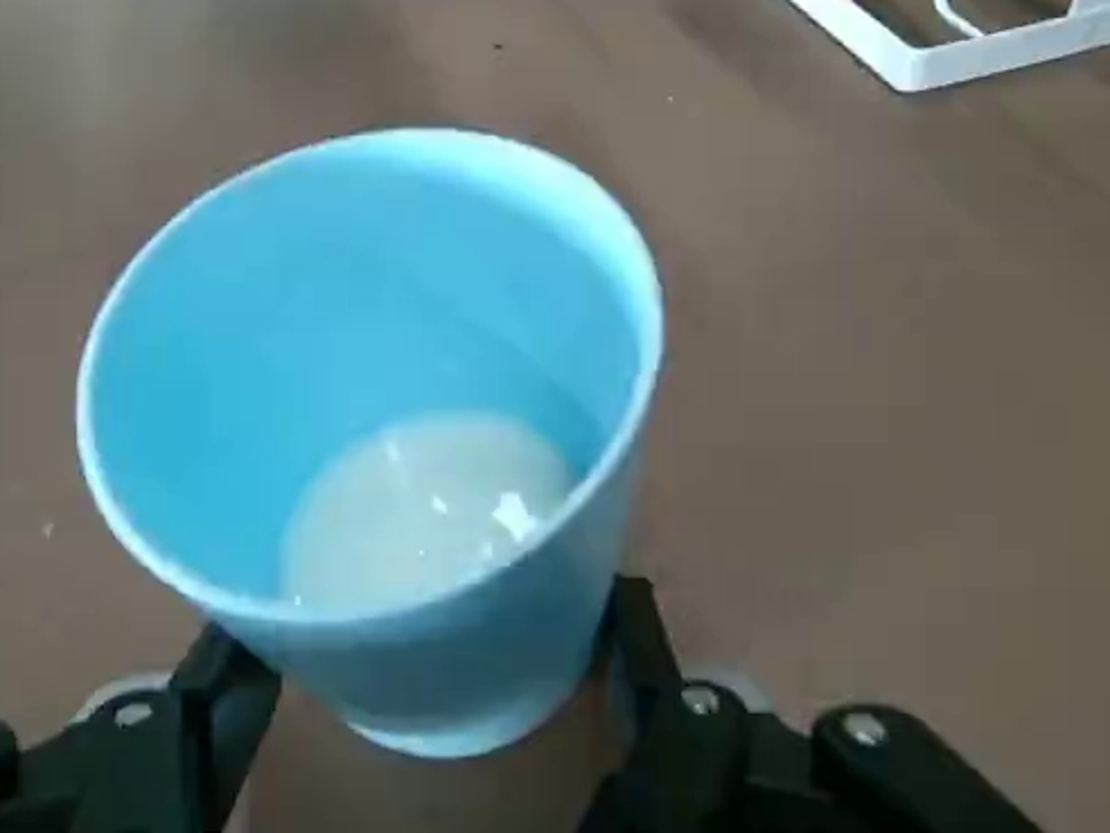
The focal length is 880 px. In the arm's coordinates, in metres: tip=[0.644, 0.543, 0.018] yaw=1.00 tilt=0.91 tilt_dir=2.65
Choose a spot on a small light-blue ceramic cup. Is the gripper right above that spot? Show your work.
Small light-blue ceramic cup: at (368, 432)
Spot straight below the gripper: (446, 608)
Offset right in the image: about -0.014 m
Offset up in the image: about 0.029 m
Image right, in the arm's axes = (cos(yaw), sin(yaw)) = (cos(1.00), sin(1.00)) = (0.540, 0.841)
Image up, in the arm's axes = (-sin(yaw), cos(yaw)) = (-0.841, 0.540)
Move = offset right * image right + offset up * image up = -0.014 * (0.540, 0.841) + 0.029 * (-0.841, 0.540) = (-0.032, 0.004) m
Target = tip + move = (0.644, 0.543) + (-0.032, 0.004) = (0.612, 0.547) m
Distance to move = sqrt((-0.032)^2 + 0.004^2) = 0.032 m
Lined up (within 0.02 m)? 0.032 >= 0.02, so no
